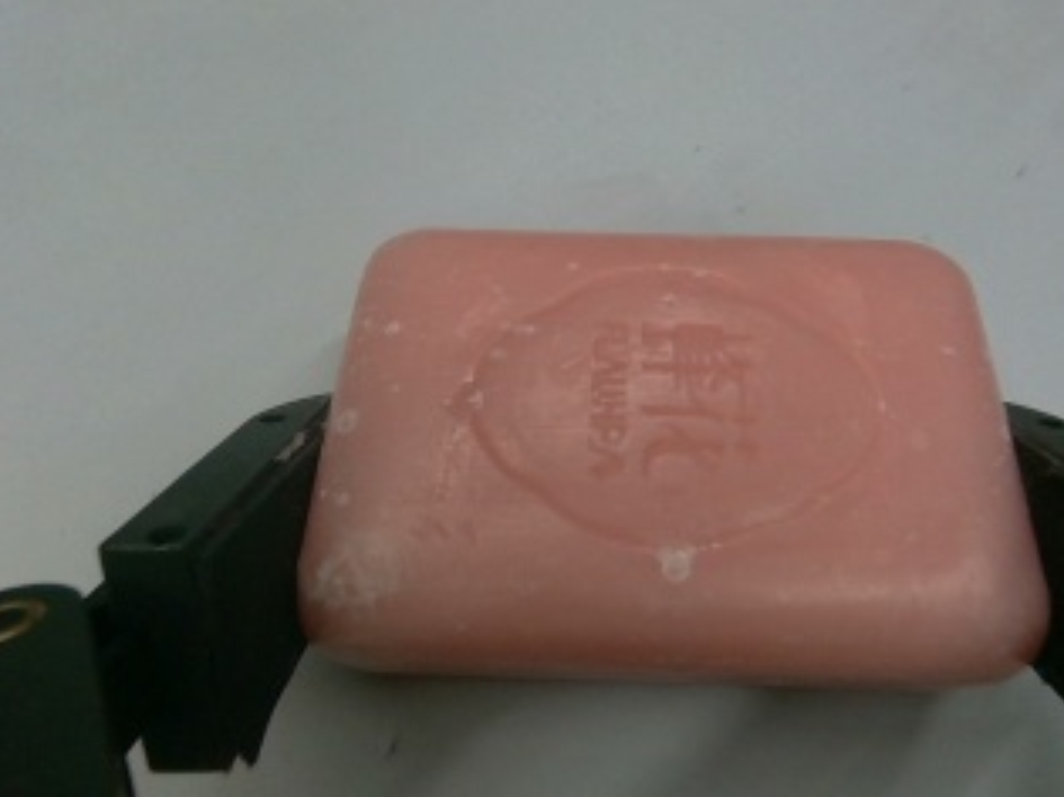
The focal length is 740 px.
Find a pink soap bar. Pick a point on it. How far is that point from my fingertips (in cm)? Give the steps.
Where the fingertips would meet: pixel (637, 440), depth ≈ 11.4 cm
Pink soap bar: pixel (667, 481), depth ≈ 7.2 cm
Ahead = object depth − fingertip depth = 7.2 − 11.4 = -4.2 cm
Right of the fingertips ≈ -0.1 cm
Down from the fingertips ≈ 0.1 cm
Distance = √(ahead² + right² + down²) = √((-4.2)² + (-0.1)² + 0.1²) = 4.2 cm
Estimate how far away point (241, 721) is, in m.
0.067
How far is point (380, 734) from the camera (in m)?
0.093
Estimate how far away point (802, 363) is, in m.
0.078
